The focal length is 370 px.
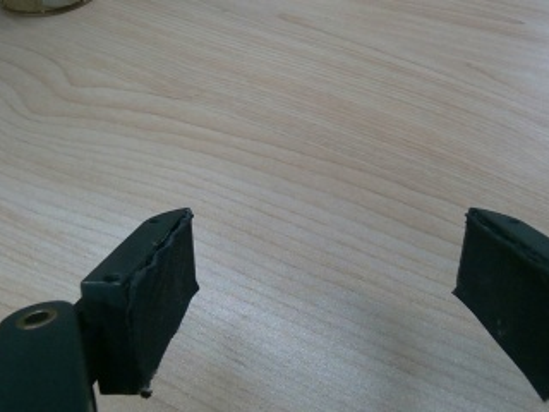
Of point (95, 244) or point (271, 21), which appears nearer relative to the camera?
point (95, 244)

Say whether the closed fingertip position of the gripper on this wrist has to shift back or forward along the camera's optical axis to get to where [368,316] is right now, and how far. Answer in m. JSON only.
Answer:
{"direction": "forward", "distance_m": 0.018}

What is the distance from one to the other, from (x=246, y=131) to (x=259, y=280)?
76mm

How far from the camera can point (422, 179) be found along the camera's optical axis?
16.1cm

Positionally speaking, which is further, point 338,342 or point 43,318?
point 338,342

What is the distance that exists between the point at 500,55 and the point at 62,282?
0.808 feet

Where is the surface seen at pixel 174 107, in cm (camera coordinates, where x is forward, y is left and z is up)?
(19.2, 5.0, 5.0)

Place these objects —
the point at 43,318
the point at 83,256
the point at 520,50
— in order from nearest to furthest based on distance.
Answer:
the point at 43,318
the point at 83,256
the point at 520,50

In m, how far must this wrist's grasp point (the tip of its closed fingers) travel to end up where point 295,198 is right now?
0.048

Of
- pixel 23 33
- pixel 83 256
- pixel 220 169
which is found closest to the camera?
pixel 83 256

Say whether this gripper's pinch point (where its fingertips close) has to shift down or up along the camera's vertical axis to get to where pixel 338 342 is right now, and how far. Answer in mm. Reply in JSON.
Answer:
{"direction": "down", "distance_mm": 40}

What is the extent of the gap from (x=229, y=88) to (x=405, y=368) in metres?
0.154

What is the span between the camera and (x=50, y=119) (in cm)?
19.0

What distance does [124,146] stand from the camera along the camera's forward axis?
0.586ft

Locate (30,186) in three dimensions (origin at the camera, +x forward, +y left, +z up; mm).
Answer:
(168, 106, 9)

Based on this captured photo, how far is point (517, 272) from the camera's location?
73 mm

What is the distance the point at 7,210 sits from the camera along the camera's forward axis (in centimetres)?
16.2

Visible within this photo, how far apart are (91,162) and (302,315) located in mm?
118

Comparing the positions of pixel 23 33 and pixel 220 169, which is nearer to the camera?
pixel 220 169

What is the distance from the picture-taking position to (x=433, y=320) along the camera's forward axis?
12.8cm

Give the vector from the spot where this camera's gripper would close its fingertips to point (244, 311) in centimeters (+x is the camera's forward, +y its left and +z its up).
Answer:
(2.2, 2.5, -3.1)

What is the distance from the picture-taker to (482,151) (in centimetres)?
16.8

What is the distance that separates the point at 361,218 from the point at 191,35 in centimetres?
15.6

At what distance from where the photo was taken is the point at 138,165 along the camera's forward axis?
0.172m

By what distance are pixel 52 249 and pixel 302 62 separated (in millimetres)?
153

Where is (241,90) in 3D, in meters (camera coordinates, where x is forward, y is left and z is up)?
(0.197, 0.017, 0.061)

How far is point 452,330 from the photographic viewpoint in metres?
0.126
